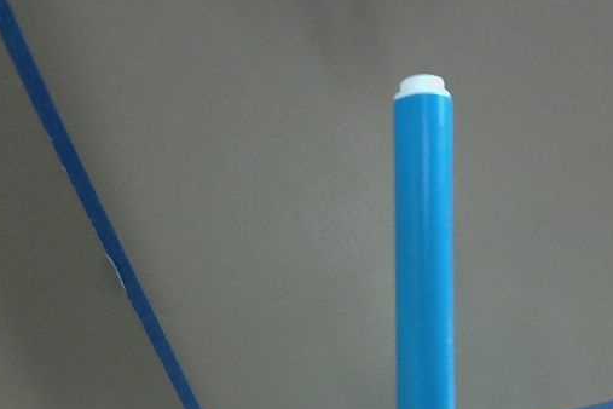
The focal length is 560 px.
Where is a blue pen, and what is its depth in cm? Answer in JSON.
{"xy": [422, 99], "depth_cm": 12.2}
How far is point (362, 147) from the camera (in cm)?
31.4
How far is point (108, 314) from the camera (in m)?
0.343
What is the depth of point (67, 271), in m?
0.327
